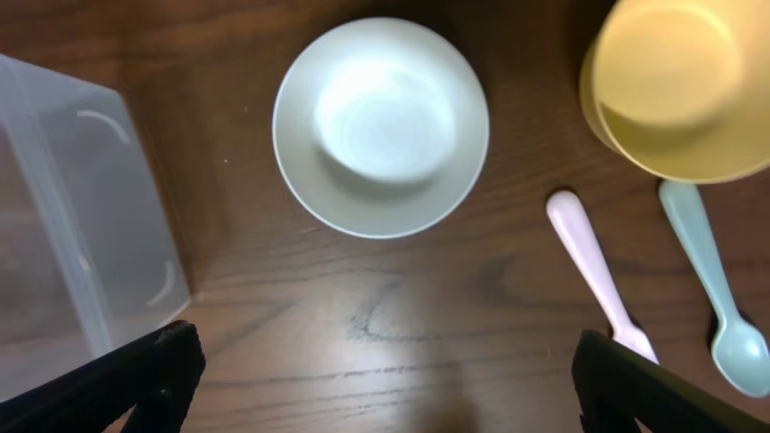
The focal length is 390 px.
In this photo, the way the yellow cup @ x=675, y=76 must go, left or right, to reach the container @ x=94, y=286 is left.
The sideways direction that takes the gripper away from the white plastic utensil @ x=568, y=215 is left.
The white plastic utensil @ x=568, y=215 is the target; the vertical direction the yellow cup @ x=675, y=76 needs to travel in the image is down.
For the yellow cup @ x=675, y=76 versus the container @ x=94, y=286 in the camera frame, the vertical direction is up.
